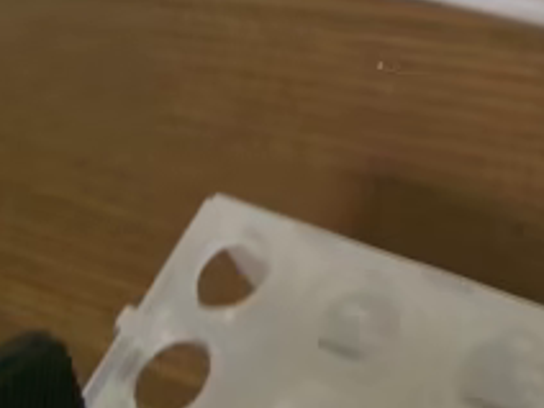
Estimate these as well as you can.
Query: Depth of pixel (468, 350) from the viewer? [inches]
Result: 6.4 in.
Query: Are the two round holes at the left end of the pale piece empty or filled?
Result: Both of those holes are empty.
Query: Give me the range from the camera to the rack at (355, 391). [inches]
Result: 6.6 in.
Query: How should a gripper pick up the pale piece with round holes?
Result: Grip it gently by an edge and keep it level while lifting.
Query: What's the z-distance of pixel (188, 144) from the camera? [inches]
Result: 12.9 in.
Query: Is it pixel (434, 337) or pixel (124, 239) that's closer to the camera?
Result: Pixel (434, 337).
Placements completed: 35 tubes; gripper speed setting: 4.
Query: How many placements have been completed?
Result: 35 tubes have been placed.
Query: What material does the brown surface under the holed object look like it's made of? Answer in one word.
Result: Wood
